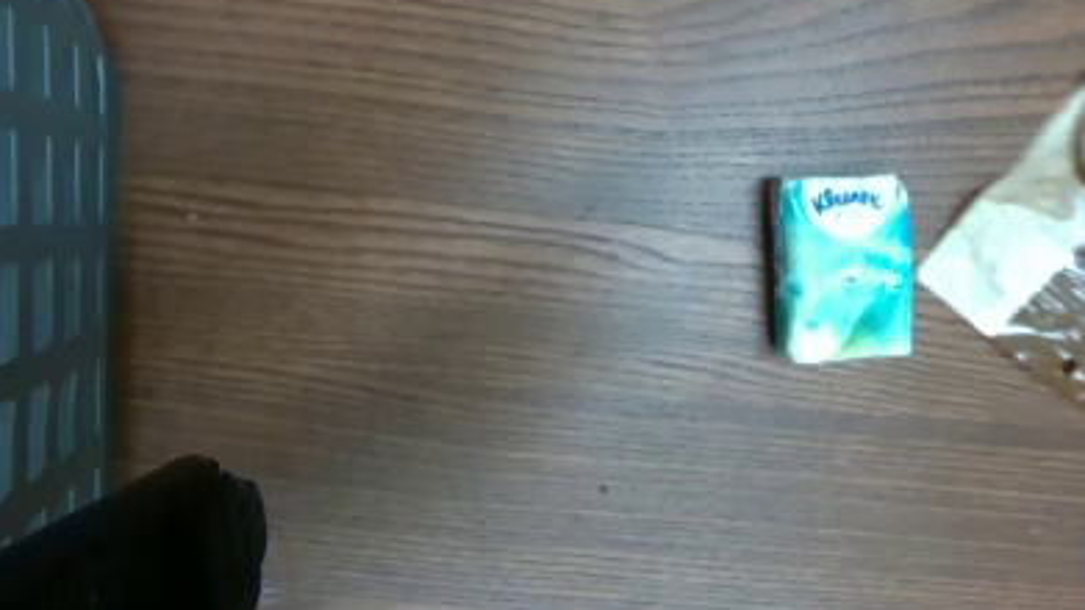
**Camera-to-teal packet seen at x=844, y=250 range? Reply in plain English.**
Measured from the camera, the teal packet seen at x=844, y=250 is 35.5 centimetres away.

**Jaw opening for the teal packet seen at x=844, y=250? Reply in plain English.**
The teal packet seen at x=844, y=250 measures 5.4 centimetres across.

